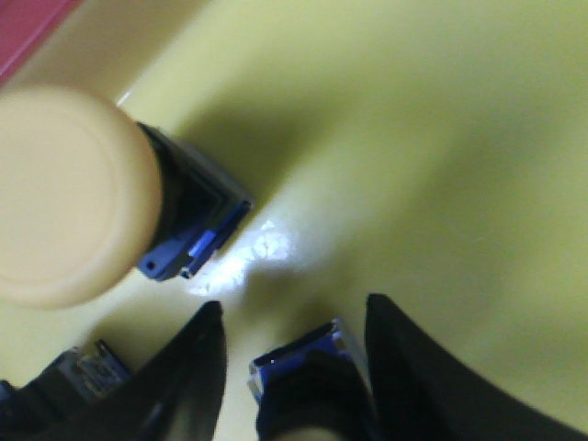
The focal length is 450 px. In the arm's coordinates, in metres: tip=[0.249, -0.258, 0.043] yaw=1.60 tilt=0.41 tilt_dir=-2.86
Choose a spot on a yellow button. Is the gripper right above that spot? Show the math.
Yellow button: at (299, 390)
Going straight down, the gripper lands at: (311, 311)
Error right in the image ≈ 0.000 m
Error up in the image ≈ -0.012 m
Image right, in the arm's axes = (cos(yaw), sin(yaw)) = (cos(1.60), sin(1.60)) = (-0.029, 1.000)
Image up, in the arm's axes = (-sin(yaw), cos(yaw)) = (-1.000, -0.029)
Move = error right × image right + error up × image up = 0.000 × (-0.029, 1.000) + (-0.012) × (-1.000, -0.029) = (0.012, 0.000) m
Target = tip + move = (0.249, -0.258) + (0.012, 0.000) = (0.261, -0.258) m
Distance to move = √(0.012² + 0.000²) = 0.012 m
Lined up (within 0.02 m)? 0.012 < 0.02, so yes
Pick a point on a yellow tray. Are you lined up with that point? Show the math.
Yellow tray: at (440, 138)
Going straight down, the gripper lands at: (311, 311)
Error right in the image ≈ 0.042 m
Error up in the image ≈ 0.055 m
Image right, in the arm's axes = (cos(yaw), sin(yaw)) = (cos(1.60), sin(1.60)) = (-0.029, 1.000)
Image up, in the arm's axes = (-sin(yaw), cos(yaw)) = (-1.000, -0.029)
Move = error right × image right + error up × image up = 0.042 × (-0.029, 1.000) + 0.055 × (-1.000, -0.029) = (-0.056, 0.040) m
Target = tip + move = (0.249, -0.258) + (-0.056, 0.040) = (0.193, -0.218) m
Distance to move = √((-0.056)² + 0.040²) = 0.069 m
Lined up (within 0.02 m)? 0.069 ≥ 0.02, so no
